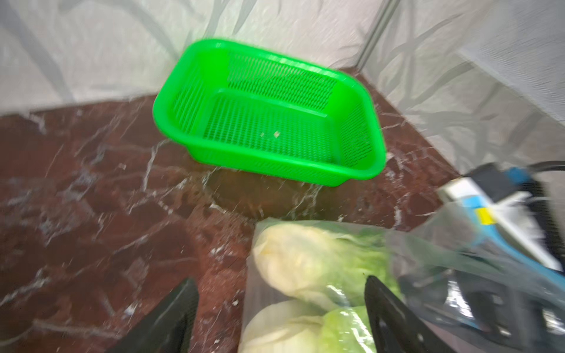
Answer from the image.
Describe the move, relative to the hand, that would put the fingertips at the green basket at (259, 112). Answer in a sentence.
=> From the current fingertip position, the green basket is reached by moving 0.050 meters to the left, 0.003 meters up and 0.408 meters forward.
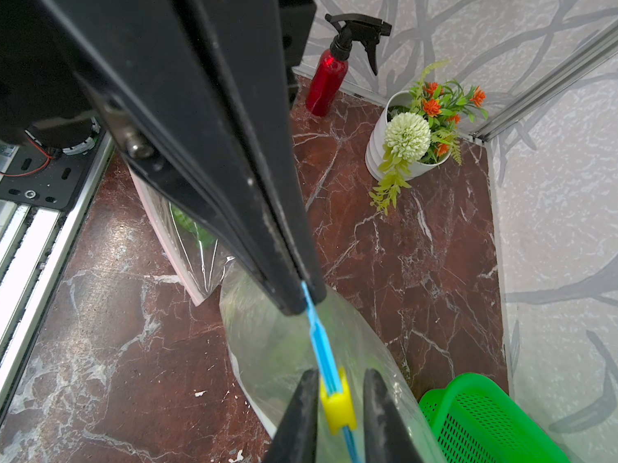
Describe the move, relative to the hand, that would put the fingertips at the red spray bottle. Answer in a sentence.
=> From the current fingertip position, the red spray bottle is reached by moving 0.029 meters to the right, 0.143 meters up and 0.392 meters forward.
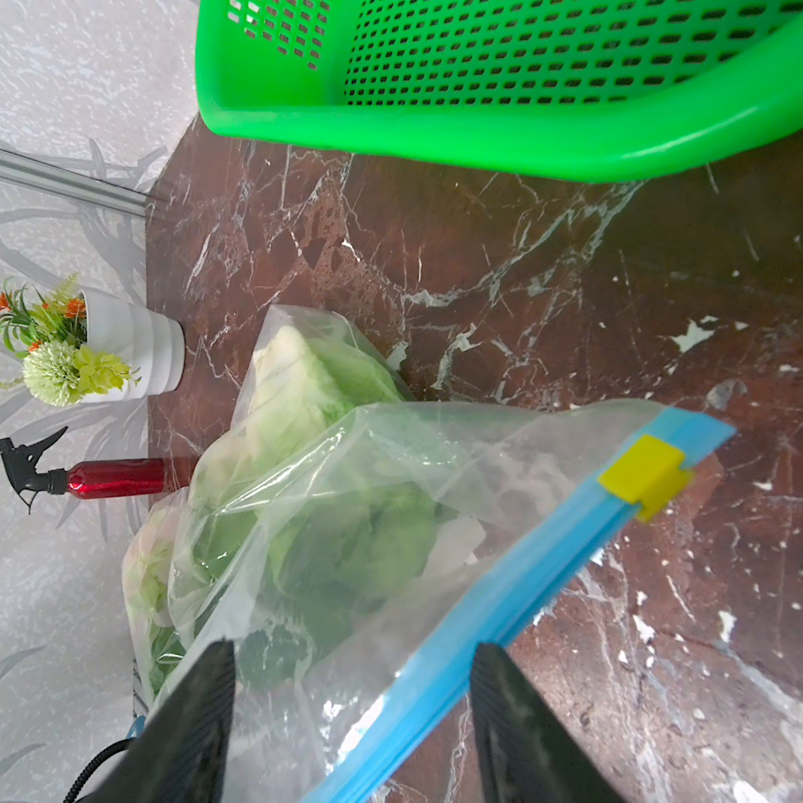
Describe the move, relative to the hand, that would put the fingertips at the green basket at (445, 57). Answer in a sentence.
=> From the current fingertip position, the green basket is reached by moving 0.054 meters to the right, 0.140 meters up and 0.257 meters forward.
